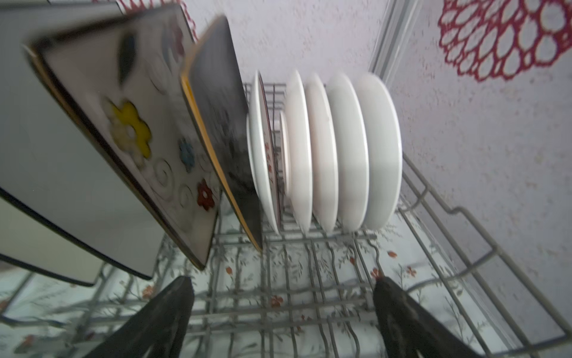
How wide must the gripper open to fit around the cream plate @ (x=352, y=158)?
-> 2.6 cm
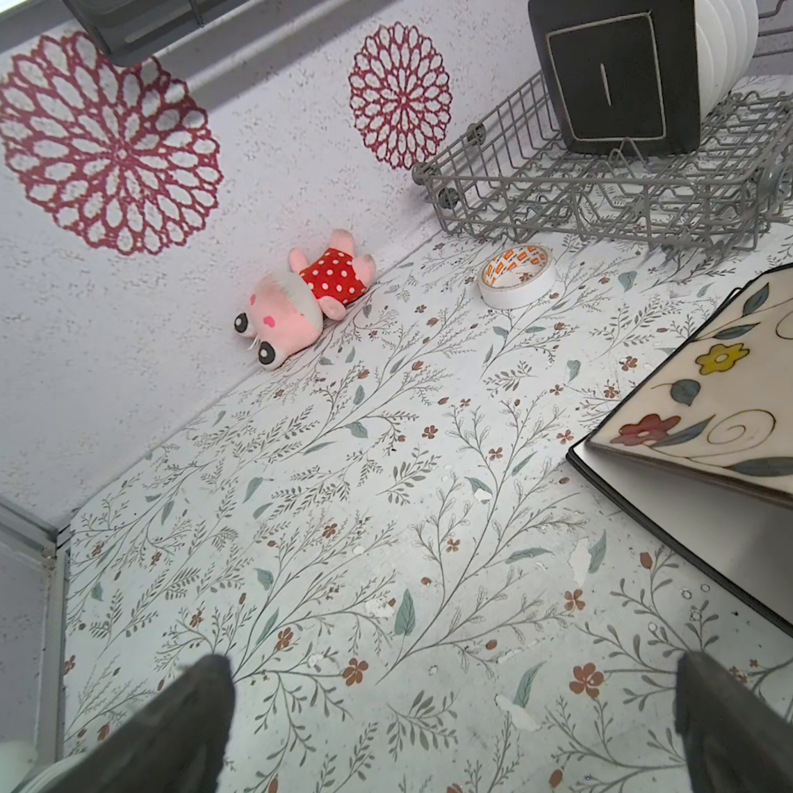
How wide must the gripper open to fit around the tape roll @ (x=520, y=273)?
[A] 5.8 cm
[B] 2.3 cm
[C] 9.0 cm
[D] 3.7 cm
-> C
